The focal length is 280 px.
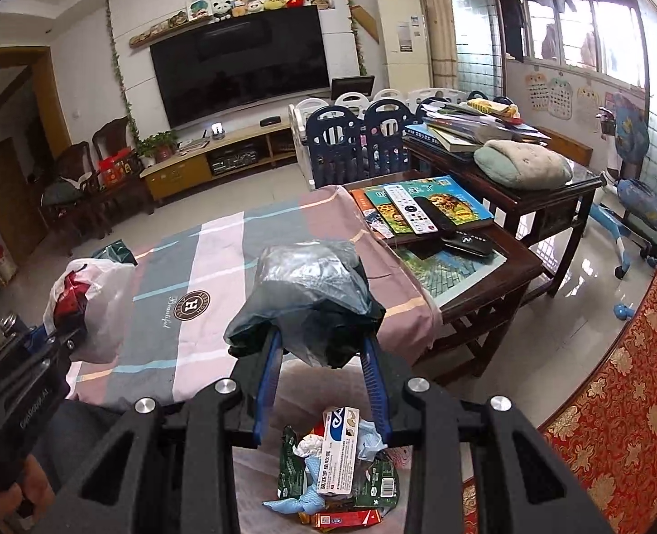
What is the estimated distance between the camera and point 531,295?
87.2 cm

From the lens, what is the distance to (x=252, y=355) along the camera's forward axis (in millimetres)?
97

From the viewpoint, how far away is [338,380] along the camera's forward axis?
367mm

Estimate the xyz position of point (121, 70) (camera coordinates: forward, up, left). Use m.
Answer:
(1.656, 1.955, 2.067)

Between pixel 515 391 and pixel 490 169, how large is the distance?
2.164ft

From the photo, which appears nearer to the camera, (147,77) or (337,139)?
(337,139)

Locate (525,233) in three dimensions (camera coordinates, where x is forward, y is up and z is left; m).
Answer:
(0.619, 0.089, -0.539)

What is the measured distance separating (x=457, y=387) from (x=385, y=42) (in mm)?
2829

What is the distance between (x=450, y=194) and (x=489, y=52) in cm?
249.1

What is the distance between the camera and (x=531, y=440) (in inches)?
1.96

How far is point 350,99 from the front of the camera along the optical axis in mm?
2311

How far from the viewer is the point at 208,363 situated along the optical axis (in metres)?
0.39

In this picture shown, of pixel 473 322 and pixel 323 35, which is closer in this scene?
pixel 473 322

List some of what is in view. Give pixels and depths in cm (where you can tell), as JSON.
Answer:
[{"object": "grey translucent plastic bag", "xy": [311, 286], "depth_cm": 11.7}, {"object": "floor tiles", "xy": [599, 295]}, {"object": "side table", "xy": [508, 258], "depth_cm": 47.4}]

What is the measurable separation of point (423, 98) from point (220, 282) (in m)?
2.65

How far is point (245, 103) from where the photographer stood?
2.34 metres

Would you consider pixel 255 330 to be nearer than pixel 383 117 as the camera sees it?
Yes

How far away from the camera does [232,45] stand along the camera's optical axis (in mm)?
1916
